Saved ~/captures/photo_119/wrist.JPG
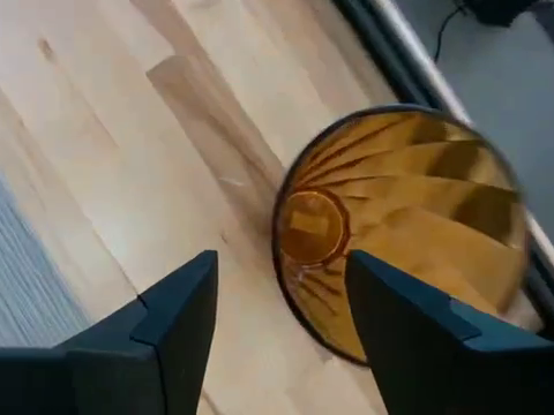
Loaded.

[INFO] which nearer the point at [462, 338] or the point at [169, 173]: The point at [462, 338].
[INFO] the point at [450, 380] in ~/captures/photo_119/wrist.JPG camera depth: 6.2 centimeters.
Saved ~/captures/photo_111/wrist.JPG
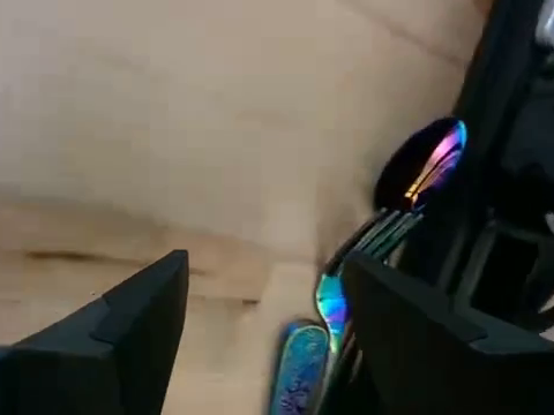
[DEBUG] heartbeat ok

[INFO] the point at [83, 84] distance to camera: 10.0 centimeters.
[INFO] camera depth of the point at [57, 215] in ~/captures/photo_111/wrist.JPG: 10.5 centimeters.
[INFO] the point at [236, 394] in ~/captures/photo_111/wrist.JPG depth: 14.9 centimeters.
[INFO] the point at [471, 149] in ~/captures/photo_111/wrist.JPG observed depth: 14.9 centimeters.
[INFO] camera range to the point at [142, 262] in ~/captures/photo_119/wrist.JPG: 26.4 centimeters.
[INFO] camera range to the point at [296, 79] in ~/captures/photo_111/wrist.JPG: 12.8 centimeters.
